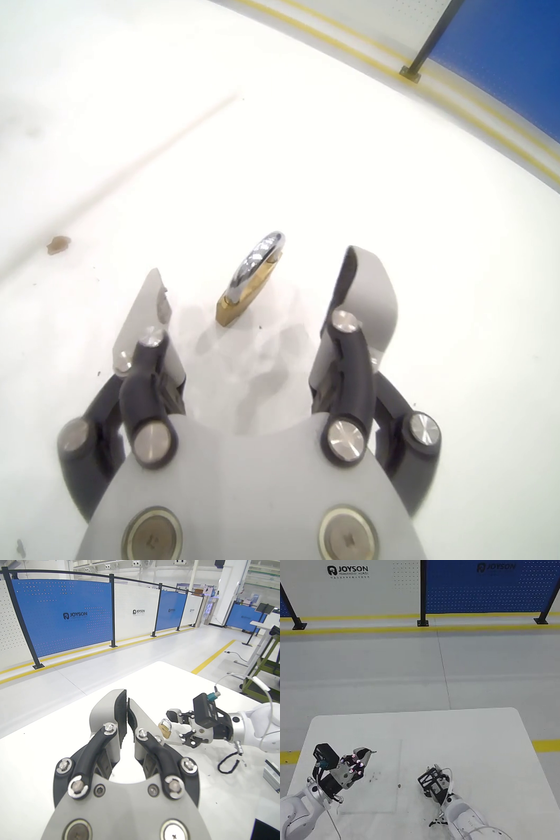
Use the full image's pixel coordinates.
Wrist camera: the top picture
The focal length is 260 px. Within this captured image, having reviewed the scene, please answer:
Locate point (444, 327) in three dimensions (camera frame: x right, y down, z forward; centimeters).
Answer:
(12.5, 3.5, 20.2)

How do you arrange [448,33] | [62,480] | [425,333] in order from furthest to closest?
[448,33]
[425,333]
[62,480]

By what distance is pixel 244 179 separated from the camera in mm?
204

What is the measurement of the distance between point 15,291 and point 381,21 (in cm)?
217.4

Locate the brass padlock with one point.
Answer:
(248, 287)

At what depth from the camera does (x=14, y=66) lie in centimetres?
18.6

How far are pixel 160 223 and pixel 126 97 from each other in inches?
5.40

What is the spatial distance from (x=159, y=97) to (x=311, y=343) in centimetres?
24.9

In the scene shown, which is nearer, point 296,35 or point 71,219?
point 71,219

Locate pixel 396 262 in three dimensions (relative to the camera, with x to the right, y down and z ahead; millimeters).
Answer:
(93, -14, 211)

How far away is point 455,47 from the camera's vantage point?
1.364 meters

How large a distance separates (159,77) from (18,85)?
12.4 centimetres

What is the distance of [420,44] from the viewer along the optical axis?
143.3cm

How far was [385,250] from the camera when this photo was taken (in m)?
0.213

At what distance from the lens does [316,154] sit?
0.232 metres

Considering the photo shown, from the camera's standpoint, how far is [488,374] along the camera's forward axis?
0.647ft

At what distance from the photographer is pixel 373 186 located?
0.766 feet

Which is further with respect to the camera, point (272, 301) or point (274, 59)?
point (274, 59)
